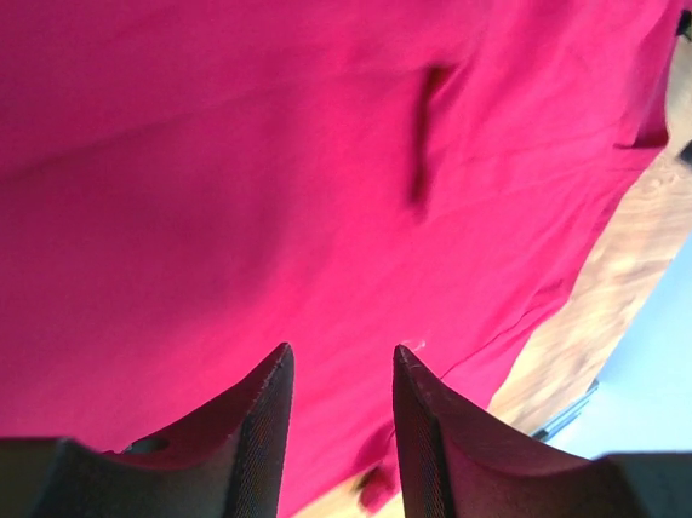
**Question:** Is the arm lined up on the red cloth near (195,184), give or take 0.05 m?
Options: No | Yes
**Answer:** No

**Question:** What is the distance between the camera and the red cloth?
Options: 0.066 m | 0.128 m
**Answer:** 0.128 m

